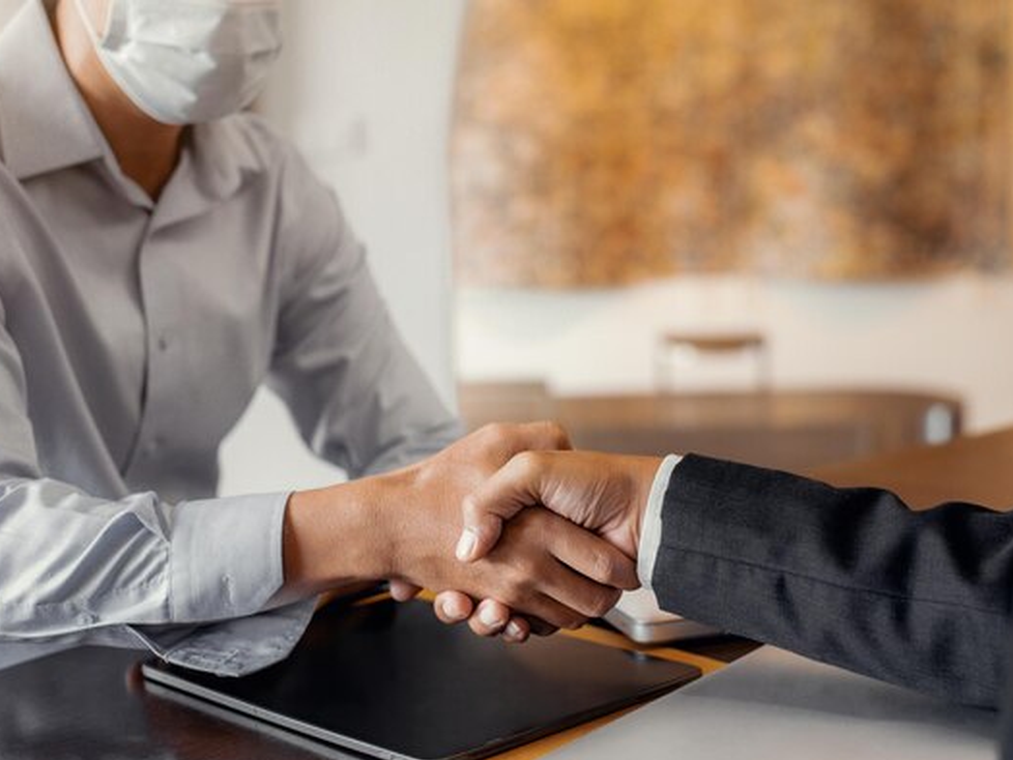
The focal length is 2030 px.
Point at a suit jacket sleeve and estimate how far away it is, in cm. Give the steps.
Location: (843, 573)
Edges: (665, 526), (1006, 619)
Size in pixels = √((1006 − 665)² + (619 − 526)²) = 353 px
Real size ≈ 20.7 cm
Depth = focal length × real size ÷ size in pixels = 2030 × 20.7 ÷ 353 = 119.0 cm
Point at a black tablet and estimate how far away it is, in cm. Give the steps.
Location: (430, 685)
Edges: (147, 677), (693, 677)
Size in pixels = 693 − 147 = 546 px
Real size ≈ 32.7 cm
Depth = focal length × real size ÷ size in pixels = 2030 × 32.7 ÷ 546 = 121.6 cm
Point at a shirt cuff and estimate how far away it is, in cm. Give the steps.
Location: (654, 521)
Edges: (642, 584), (669, 455)
Size in pixels = √((669 − 642)² + (584 − 455)²) = 132 px
Real size ≈ 8.0 cm
Depth = focal length × real size ÷ size in pixels = 2030 × 8.0 ÷ 132 = 123.0 cm
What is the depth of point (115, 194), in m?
1.679
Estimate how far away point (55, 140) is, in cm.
160.0
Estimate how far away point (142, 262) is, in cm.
168.2
